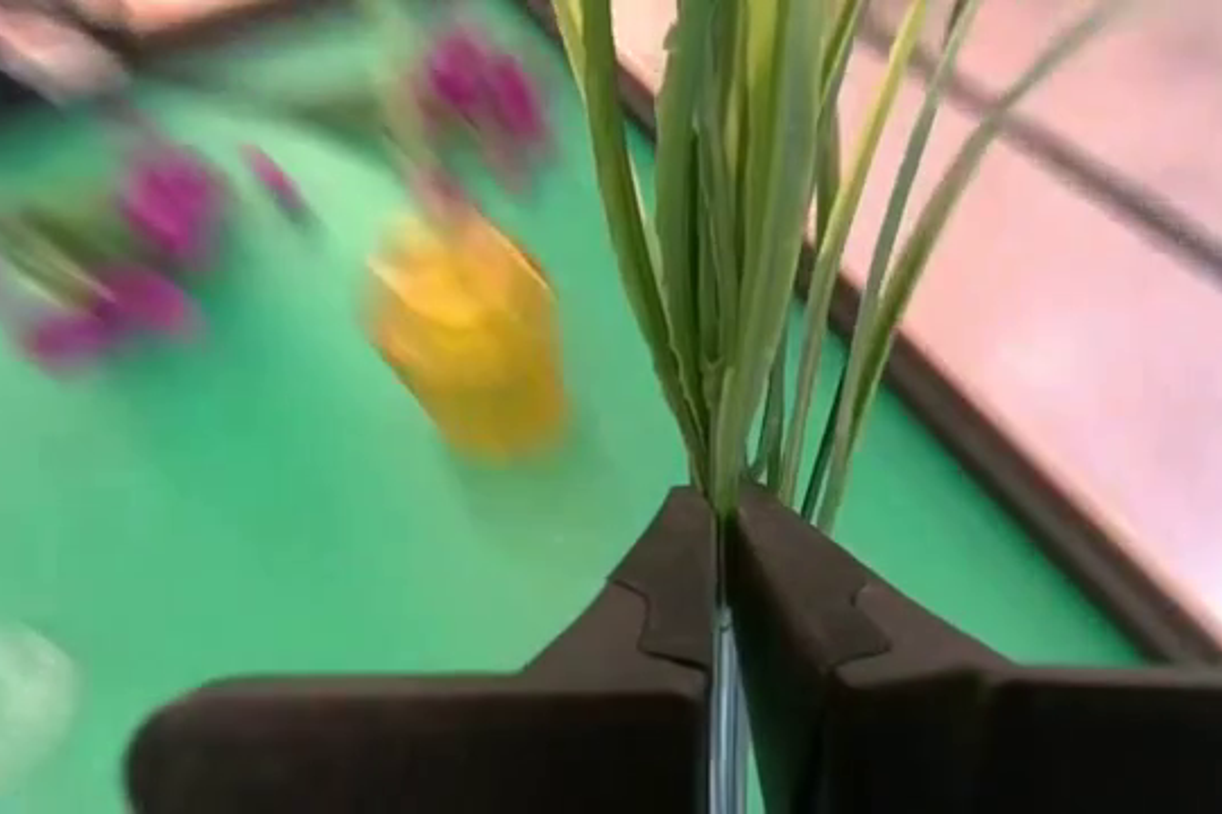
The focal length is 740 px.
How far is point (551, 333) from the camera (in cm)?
28.6
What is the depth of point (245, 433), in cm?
36.2
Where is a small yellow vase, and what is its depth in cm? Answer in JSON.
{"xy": [467, 331], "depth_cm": 26.7}
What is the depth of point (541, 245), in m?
0.42
